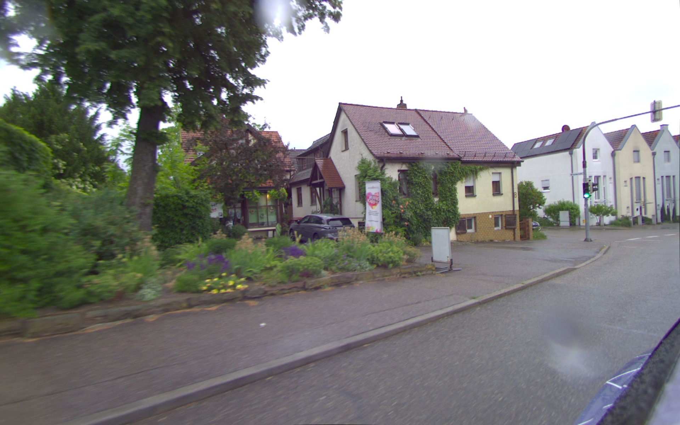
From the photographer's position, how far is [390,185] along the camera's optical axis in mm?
16385

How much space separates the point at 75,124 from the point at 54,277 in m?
15.7

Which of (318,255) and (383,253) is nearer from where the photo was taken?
(318,255)

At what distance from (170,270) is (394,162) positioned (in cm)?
1224

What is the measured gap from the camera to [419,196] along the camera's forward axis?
1687cm

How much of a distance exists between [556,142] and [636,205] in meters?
9.98

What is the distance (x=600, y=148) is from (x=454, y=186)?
28298mm

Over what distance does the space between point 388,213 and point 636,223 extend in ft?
100.0

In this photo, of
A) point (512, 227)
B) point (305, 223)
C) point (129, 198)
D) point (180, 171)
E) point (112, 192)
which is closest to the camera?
point (112, 192)

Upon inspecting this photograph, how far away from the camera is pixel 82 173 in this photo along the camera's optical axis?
17605mm

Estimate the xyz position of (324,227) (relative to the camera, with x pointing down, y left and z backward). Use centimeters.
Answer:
(80, 48, -1529)

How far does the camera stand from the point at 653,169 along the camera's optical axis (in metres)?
37.4

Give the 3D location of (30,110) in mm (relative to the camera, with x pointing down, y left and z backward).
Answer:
(-4242, 13732, -15857)

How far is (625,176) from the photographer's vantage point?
118 ft

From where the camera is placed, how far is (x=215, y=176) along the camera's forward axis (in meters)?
13.3

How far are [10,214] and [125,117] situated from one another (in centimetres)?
364

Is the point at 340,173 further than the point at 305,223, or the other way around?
the point at 340,173

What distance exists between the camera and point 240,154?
12.9 m

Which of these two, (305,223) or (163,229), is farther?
(305,223)

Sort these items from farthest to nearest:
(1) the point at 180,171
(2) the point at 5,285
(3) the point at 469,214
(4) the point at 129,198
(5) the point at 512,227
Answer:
(5) the point at 512,227 > (3) the point at 469,214 > (1) the point at 180,171 > (4) the point at 129,198 > (2) the point at 5,285

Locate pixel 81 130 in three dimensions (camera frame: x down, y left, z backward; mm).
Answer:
(-3775, 12798, -17761)

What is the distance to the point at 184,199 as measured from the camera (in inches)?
467

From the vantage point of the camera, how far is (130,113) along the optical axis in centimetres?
721
